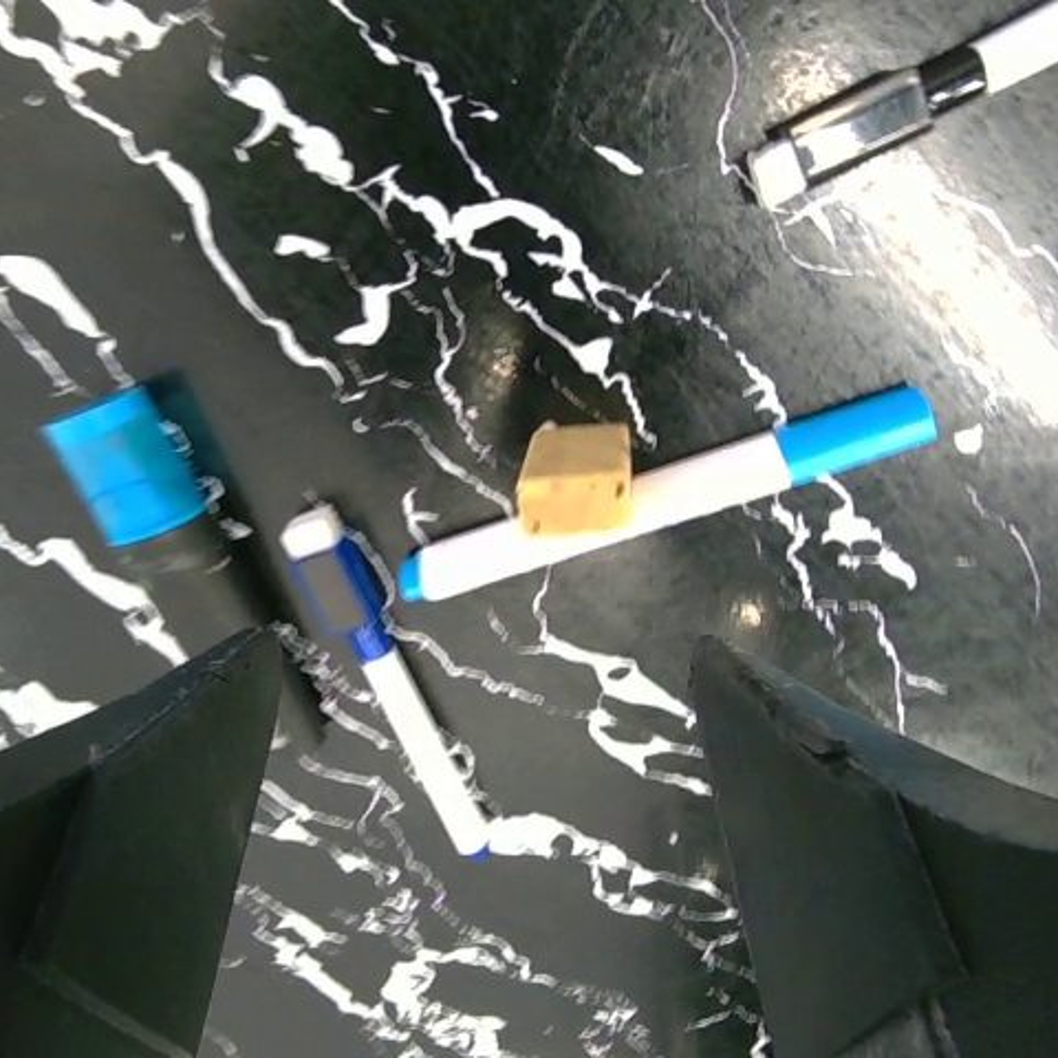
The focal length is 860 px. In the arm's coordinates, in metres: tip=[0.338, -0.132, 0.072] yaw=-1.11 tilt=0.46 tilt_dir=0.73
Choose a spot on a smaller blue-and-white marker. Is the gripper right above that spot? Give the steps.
Smaller blue-and-white marker: at (333, 571)
Going straight down, the gripper lands at: (521, 520)
Error right in the picture ≈ -0.044 m
Error up in the picture ≈ -0.014 m
Picture right, in the arm's axes = (cos(yaw), sin(yaw)) = (cos(-1.11), sin(-1.11)) = (0.445, -0.896)
Picture up, in the arm's axes = (-sin(yaw), cos(yaw)) = (0.896, 0.445)
Move = error right × picture right + error up × picture up = -0.044 × (0.445, -0.896) + (-0.014) × (0.896, 0.445) = (-0.032, 0.033) m
New position = tip + move = (0.338, -0.132) + (-0.032, 0.033) = (0.306, -0.099) m
Length of the move = √((-0.032)² + 0.033²) = 0.046 m
Lined up (within 0.02 m)? 0.046 ≥ 0.02, so no
